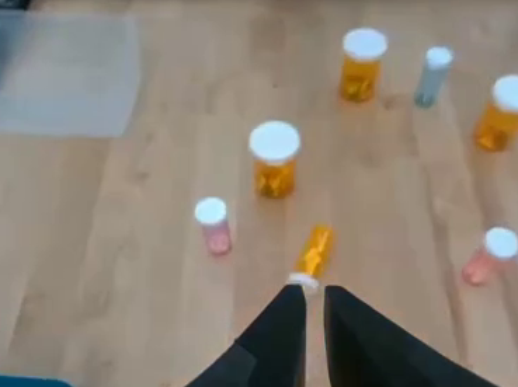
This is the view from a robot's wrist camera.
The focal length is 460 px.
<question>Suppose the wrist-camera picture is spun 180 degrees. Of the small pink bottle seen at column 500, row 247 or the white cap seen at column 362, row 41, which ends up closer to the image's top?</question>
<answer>The small pink bottle</answer>
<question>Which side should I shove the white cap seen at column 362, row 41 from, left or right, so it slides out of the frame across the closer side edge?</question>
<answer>Left</answer>
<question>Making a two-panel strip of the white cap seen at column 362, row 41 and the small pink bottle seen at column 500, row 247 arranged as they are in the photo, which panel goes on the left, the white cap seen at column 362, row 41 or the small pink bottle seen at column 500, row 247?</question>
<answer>The white cap</answer>
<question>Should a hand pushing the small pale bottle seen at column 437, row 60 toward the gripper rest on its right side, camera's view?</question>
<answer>Yes</answer>
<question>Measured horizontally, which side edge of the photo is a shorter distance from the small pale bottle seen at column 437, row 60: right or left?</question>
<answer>Right</answer>
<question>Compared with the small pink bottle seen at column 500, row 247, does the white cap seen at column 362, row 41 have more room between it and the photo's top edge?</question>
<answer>No</answer>
